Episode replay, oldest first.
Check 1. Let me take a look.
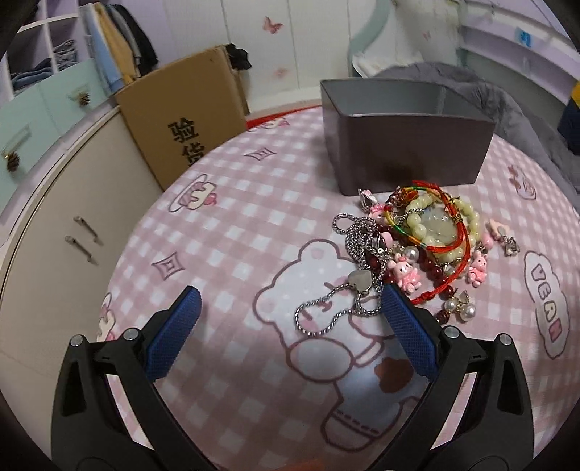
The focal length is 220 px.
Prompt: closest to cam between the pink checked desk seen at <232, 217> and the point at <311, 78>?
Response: The pink checked desk seen at <232, 217>

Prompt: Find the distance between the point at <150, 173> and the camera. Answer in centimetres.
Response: 82.7 centimeters

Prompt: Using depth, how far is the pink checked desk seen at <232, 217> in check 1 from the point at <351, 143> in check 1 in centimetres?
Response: 10.5 centimeters

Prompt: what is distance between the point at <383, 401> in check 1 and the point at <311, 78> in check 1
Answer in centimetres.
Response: 163.5 centimeters

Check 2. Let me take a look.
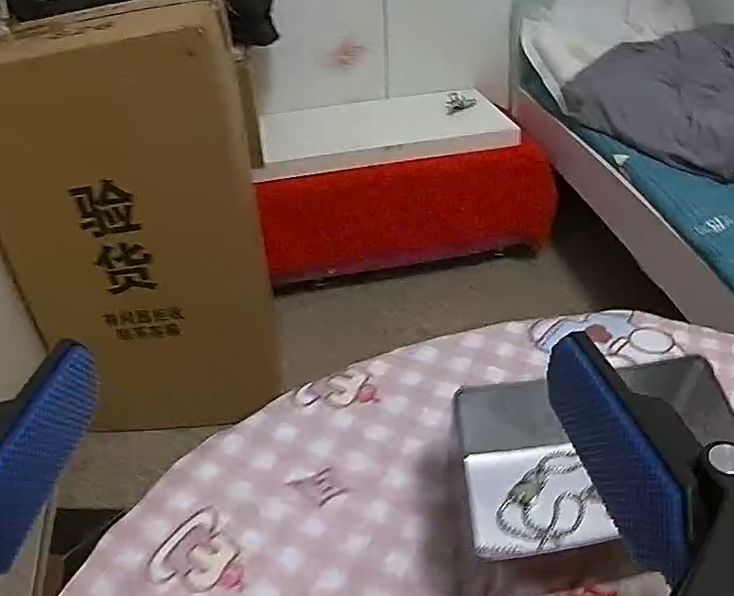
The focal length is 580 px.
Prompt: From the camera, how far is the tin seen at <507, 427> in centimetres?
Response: 26.4 centimeters

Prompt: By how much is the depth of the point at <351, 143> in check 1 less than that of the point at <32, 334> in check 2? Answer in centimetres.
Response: 83.7 centimeters

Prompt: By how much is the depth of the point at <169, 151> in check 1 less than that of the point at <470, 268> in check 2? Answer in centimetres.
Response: 78.2 centimeters

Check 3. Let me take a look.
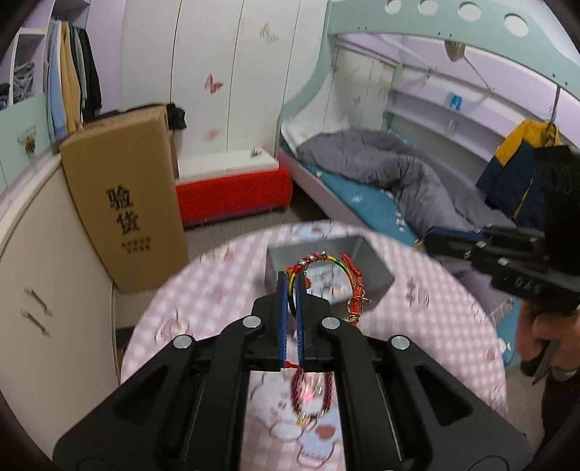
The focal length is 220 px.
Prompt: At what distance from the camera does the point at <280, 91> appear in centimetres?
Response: 138.8 centimeters

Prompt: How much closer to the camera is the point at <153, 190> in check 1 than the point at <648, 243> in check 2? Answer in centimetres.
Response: 24.2 centimeters

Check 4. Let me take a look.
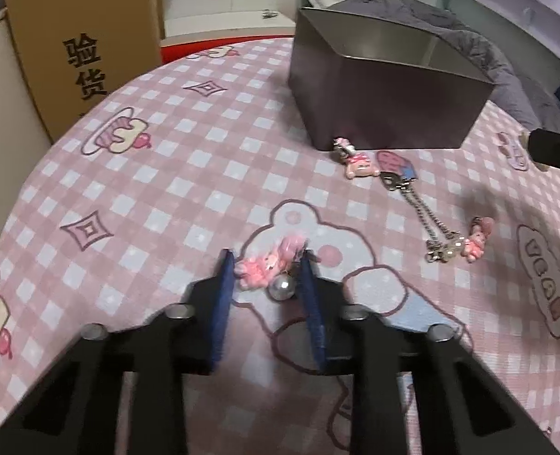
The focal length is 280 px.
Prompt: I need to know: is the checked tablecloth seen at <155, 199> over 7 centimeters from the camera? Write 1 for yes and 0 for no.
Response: 1

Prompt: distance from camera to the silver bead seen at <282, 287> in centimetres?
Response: 12.8 centimeters

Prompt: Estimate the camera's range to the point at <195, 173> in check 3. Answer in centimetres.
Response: 120.2 centimeters

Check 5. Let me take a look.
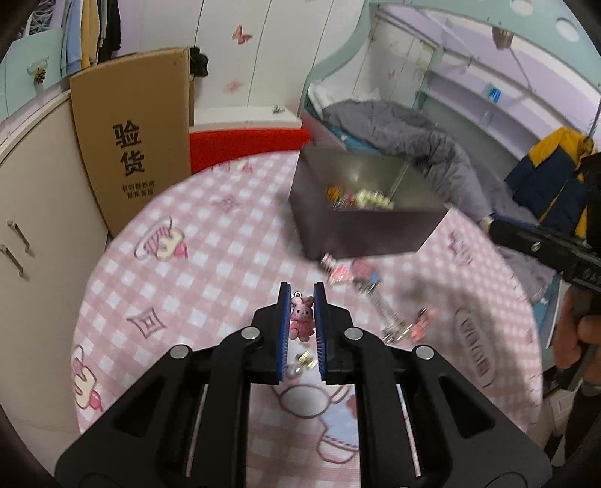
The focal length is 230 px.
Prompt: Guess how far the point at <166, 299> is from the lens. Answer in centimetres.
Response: 15.1 centimeters

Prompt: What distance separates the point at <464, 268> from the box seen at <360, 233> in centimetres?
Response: 18.0 centimeters

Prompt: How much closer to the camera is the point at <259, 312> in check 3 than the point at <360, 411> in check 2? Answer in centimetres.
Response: 26.7 centimeters

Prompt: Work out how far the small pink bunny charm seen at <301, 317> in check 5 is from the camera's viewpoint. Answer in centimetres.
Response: 11.6 centimeters

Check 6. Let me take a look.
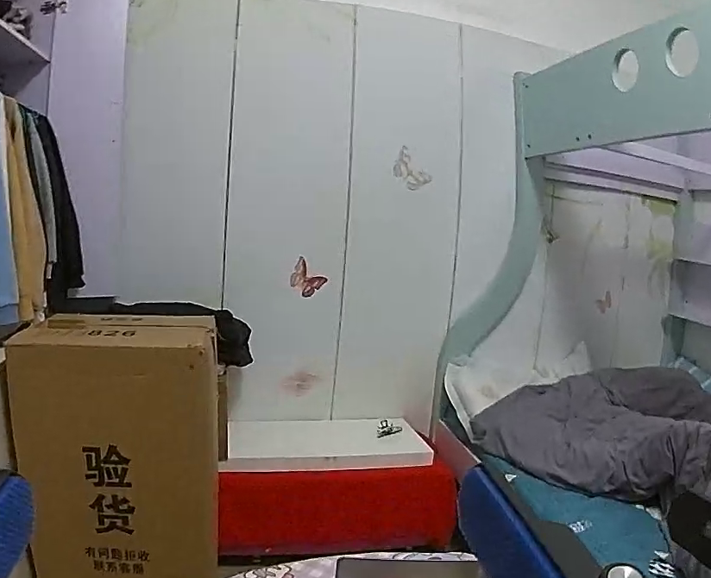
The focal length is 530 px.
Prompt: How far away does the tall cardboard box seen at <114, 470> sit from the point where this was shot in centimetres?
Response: 98.3 centimeters

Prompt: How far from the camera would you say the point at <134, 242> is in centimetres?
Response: 159.8 centimeters

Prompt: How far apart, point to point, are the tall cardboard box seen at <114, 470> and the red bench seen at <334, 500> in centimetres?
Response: 70.5 centimeters

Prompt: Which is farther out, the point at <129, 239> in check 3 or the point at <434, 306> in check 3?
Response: The point at <129, 239> in check 3

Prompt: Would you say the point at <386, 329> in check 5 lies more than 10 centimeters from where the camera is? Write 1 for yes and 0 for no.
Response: 1

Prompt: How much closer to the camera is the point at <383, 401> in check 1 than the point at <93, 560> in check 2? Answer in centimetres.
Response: 19.5 centimeters

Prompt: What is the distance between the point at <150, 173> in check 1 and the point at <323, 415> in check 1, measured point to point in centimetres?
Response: 103.1 centimeters

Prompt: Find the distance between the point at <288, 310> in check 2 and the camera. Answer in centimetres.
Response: 146.4 centimeters

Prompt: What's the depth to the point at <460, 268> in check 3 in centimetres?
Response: 62.9 centimeters

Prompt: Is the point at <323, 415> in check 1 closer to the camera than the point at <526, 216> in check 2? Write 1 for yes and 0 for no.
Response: 1

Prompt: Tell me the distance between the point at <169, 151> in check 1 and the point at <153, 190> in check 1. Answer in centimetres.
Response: 19.4 centimeters

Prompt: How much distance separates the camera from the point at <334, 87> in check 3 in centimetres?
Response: 153.2 centimeters

